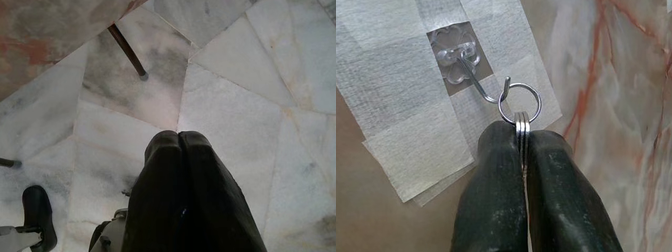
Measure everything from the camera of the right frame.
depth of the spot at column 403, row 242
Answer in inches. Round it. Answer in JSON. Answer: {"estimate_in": 4}
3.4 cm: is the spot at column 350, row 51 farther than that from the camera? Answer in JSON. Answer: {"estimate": true}
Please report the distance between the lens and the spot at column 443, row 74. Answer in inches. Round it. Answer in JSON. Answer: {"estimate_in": 4}
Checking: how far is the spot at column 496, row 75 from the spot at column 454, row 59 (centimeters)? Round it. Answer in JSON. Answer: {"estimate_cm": 2}
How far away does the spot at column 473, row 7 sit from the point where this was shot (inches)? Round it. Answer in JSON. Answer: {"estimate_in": 4}
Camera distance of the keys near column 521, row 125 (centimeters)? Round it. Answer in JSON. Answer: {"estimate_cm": 11}
